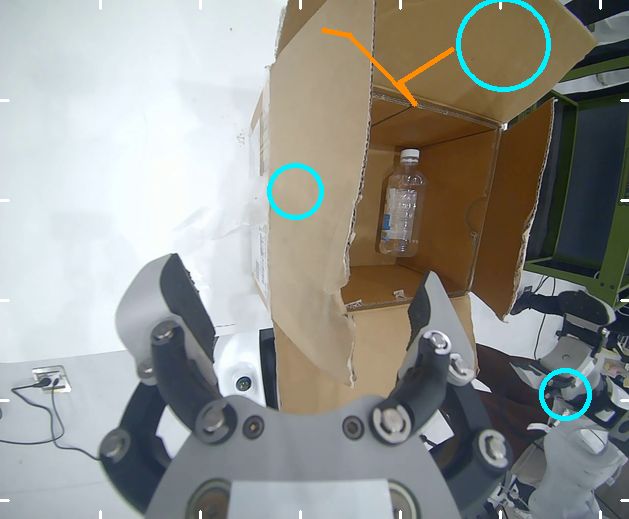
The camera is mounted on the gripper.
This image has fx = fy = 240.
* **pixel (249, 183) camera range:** 35.4 centimeters
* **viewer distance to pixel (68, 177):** 28.0 centimeters
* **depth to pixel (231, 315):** 39.8 centimeters
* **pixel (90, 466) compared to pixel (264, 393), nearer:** Pixel (264, 393)
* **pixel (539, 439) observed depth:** 59.4 centimeters
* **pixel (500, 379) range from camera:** 83.4 centimeters
